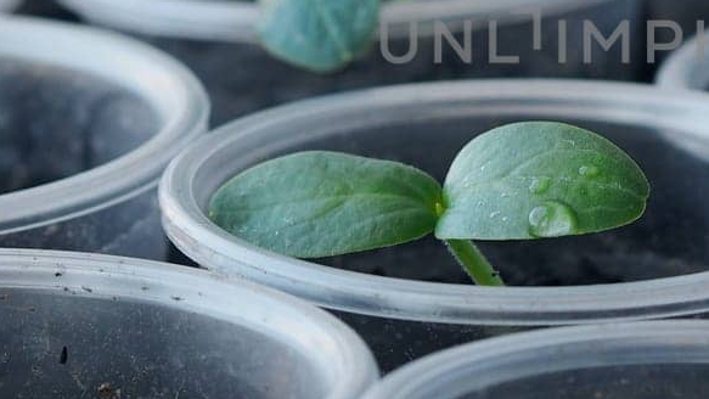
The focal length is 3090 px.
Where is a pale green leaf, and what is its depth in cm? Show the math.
Location: (327, 204)
Endpoints: (210, 207), (440, 203)
Span in pixels = √((440 - 210)² + (207 - 203)²) = 230 px
Physical span ≈ 3.0 cm
Distance = focal length × physical span / span in pixels = 3090 × 3.0 / 230 = 40.3 cm
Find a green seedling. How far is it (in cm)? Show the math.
Location: (451, 209)
Endpoints: (210, 213), (646, 181)
Span in pixels = √((646 - 210)² + (213 - 181)²) = 437 px
Physical span ≈ 5.7 cm
Distance = focal length × physical span / span in pixels = 3090 × 5.7 / 437 = 40.3 cm
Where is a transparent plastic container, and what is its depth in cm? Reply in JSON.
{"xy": [670, 262], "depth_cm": 44.2}
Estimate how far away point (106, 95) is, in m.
0.463
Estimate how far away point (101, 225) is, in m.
0.420
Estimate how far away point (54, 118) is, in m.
0.468
